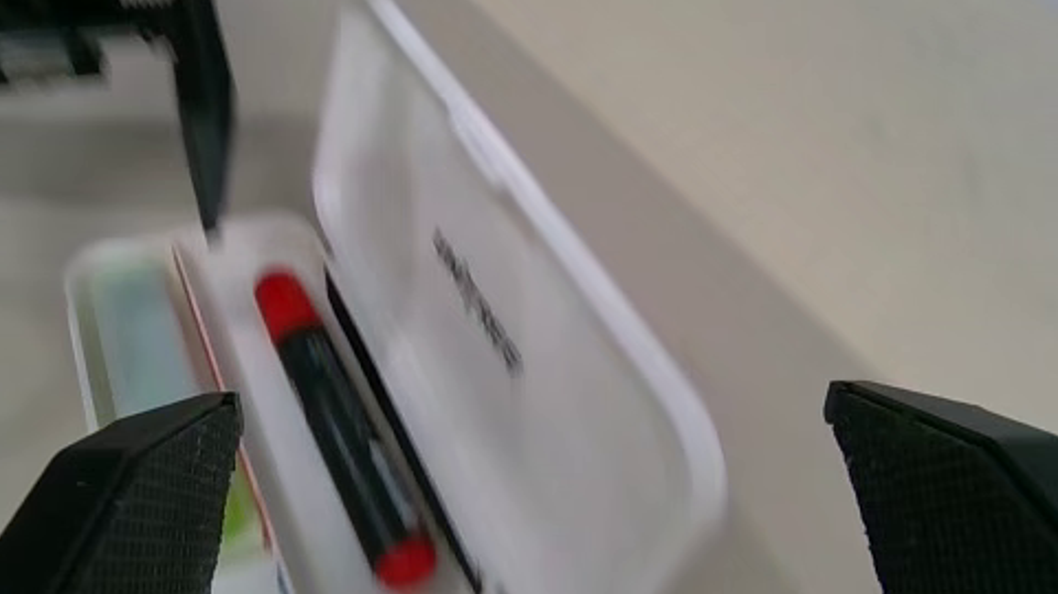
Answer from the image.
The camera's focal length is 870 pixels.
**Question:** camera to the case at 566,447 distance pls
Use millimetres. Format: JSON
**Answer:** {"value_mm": 197}

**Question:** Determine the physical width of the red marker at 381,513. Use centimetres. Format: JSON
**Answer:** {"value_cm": 1.7}

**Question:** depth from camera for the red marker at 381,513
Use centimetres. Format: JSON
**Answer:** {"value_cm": 24.1}

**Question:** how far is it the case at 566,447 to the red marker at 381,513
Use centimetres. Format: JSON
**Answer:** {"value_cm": 6.8}

